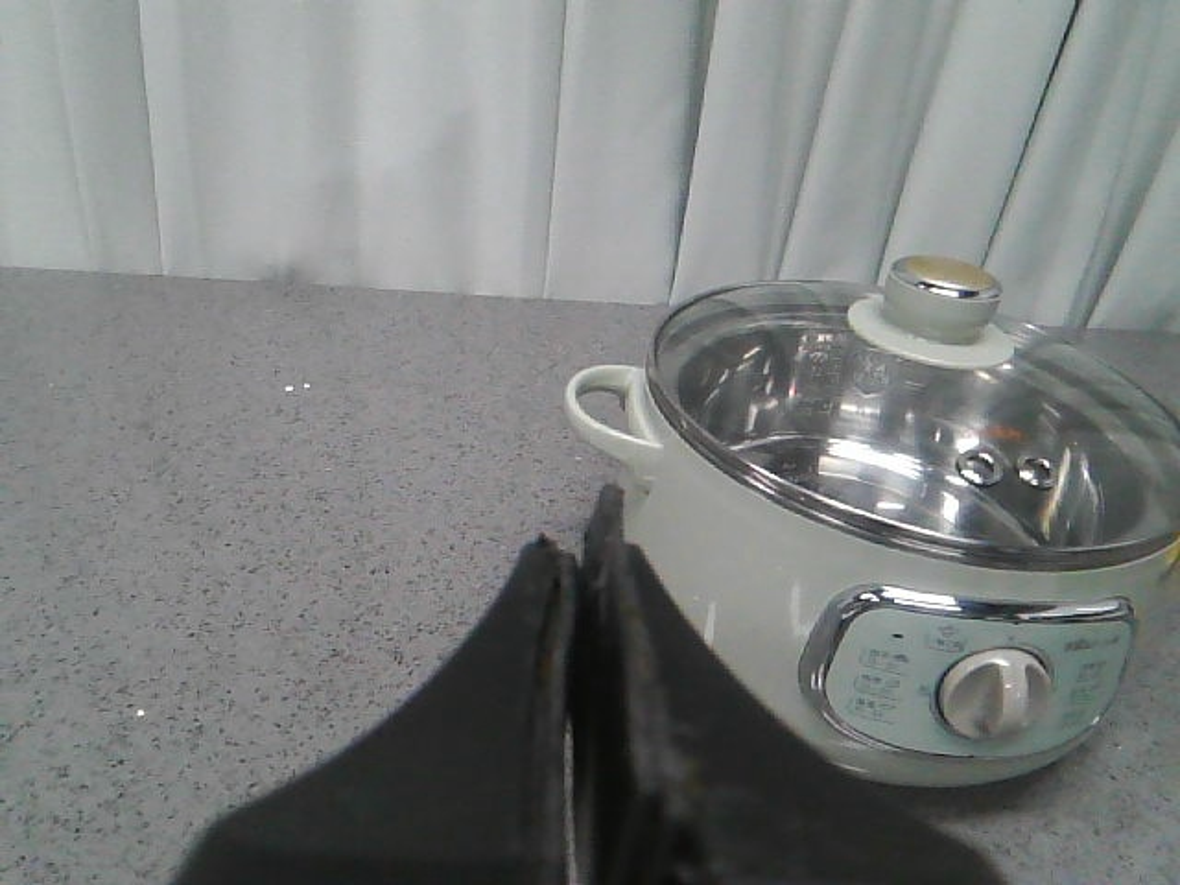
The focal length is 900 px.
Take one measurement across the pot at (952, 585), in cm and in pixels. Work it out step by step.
Actual size ≈ 23.1 cm
Edge pixels: (660, 329), (1119, 675)
Size in pixels = sqrt((1119 - 660)^2 + (675 - 329)^2) = 575 px
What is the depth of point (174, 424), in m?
0.57
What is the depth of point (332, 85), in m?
0.69
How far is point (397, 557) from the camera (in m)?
0.48
